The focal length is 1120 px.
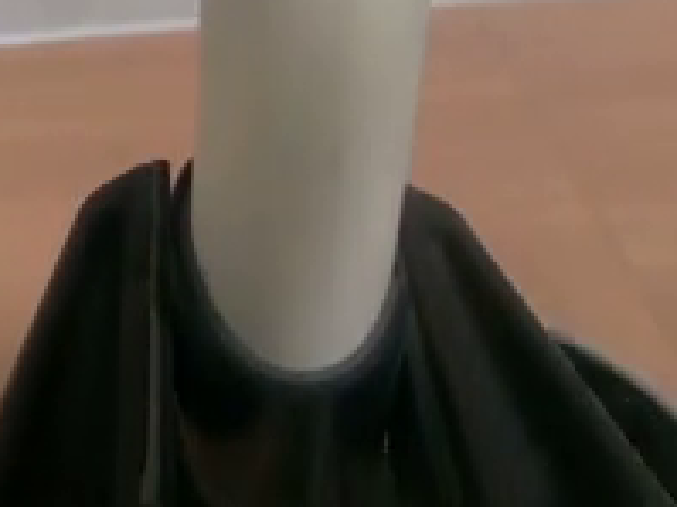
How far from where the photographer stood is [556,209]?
1.825 ft

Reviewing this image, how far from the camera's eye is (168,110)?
580 millimetres

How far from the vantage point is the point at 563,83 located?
0.642 m

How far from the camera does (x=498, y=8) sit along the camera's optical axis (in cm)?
69.8

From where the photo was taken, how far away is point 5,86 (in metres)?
0.586

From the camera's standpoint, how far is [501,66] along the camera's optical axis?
2.124 ft

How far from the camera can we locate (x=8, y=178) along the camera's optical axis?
52.9 cm

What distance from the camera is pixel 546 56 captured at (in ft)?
2.169

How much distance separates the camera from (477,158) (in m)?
0.579

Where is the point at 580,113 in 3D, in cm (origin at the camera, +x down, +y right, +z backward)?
(-7.5, 12.7, -62.0)
